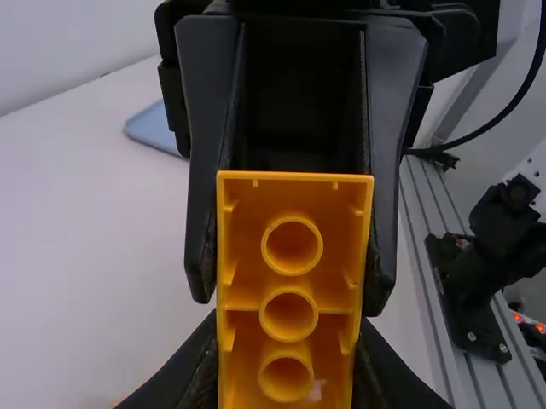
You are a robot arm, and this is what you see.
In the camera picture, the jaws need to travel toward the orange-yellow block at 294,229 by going up.
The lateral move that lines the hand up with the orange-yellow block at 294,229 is 0.3 centimetres right.
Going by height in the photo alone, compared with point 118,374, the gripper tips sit higher.
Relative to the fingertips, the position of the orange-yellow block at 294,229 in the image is higher.
